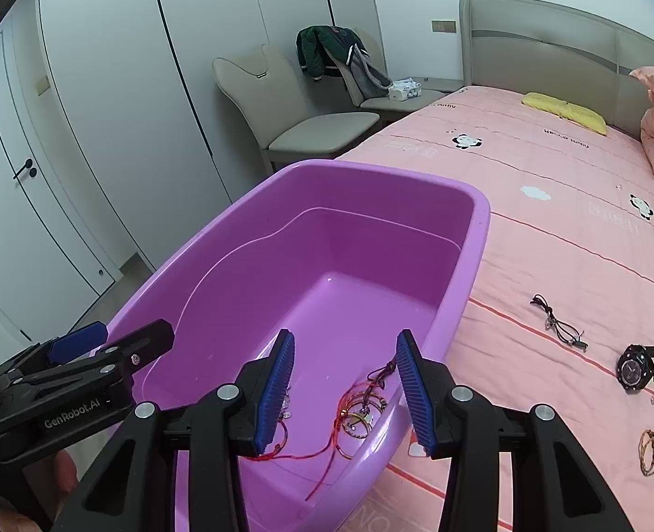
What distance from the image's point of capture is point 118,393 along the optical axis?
76mm

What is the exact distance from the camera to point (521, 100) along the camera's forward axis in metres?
1.01

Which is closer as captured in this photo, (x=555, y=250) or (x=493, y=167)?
(x=555, y=250)

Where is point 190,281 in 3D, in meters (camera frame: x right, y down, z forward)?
(-0.143, 0.015, 0.275)

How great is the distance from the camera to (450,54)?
4.560 feet

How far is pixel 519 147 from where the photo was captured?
0.68m

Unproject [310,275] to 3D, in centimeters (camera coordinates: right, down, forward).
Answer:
(-2.5, 1.4, 43.0)

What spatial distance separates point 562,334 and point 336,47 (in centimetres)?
146.9

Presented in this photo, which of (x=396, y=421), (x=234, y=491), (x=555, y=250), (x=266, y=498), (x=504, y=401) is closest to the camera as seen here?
(x=234, y=491)

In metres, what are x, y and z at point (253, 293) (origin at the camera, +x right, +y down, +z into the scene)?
(-0.093, 0.034, 0.351)

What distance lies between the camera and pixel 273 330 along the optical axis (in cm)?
39.3

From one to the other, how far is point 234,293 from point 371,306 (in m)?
0.19

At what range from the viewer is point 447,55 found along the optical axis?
141.0cm

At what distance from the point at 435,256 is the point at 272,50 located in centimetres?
135.2

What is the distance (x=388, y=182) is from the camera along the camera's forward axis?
30.0cm

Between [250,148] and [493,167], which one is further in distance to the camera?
[250,148]

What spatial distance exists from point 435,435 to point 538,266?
45.1 centimetres

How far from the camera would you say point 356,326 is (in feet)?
1.24

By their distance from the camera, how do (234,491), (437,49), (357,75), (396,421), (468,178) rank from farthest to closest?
(437,49) → (357,75) → (468,178) → (396,421) → (234,491)

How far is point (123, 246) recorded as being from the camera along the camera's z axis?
1.47 m

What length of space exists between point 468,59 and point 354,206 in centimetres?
160.9

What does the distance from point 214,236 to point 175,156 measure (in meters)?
1.05
